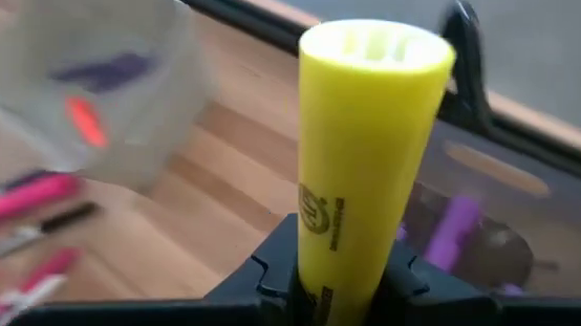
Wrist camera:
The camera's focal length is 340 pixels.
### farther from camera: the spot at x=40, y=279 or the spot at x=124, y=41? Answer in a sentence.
Measured from the camera, the farther of the spot at x=40, y=279 and the spot at x=124, y=41 is the spot at x=124, y=41.

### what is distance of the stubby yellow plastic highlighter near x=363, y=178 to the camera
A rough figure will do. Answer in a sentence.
As far as I can tell, the stubby yellow plastic highlighter near x=363, y=178 is 49 mm from the camera.

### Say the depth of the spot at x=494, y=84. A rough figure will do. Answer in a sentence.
The spot at x=494, y=84 is at a depth of 265 mm.

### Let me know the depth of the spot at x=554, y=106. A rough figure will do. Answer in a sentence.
As far as I can tell, the spot at x=554, y=106 is 251 mm from the camera.

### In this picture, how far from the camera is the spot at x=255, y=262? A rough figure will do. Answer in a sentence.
The range from the camera to the spot at x=255, y=262 is 71 mm.

